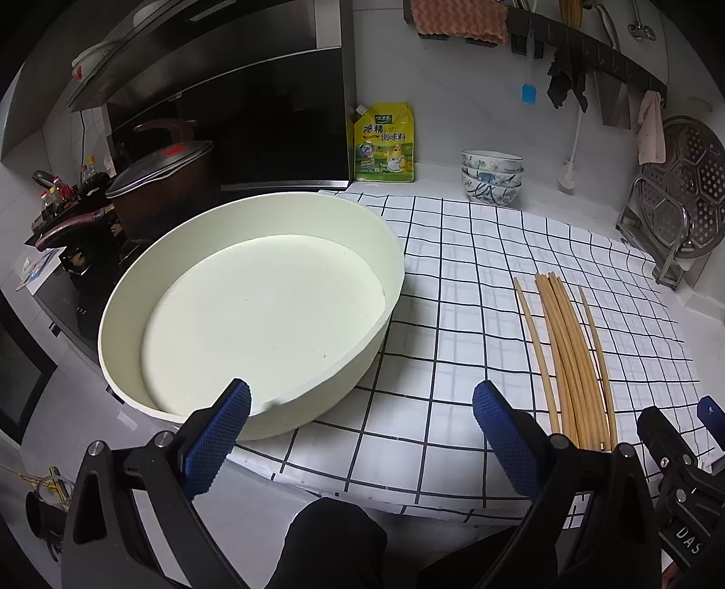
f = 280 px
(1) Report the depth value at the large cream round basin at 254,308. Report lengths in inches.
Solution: In camera coordinates, the large cream round basin at 254,308 has a depth of 10.0 inches.
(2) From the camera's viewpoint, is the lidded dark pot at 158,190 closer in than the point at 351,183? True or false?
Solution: True.
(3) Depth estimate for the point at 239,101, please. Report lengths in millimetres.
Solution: The point at 239,101 appears at a camera distance of 433 millimetres.
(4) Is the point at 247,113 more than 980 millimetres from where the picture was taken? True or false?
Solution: False.
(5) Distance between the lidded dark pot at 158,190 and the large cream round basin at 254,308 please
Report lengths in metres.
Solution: A string stretched from the lidded dark pot at 158,190 to the large cream round basin at 254,308 would measure 0.219 metres.
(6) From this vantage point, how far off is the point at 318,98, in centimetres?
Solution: The camera is separated from the point at 318,98 by 41.5 centimetres.
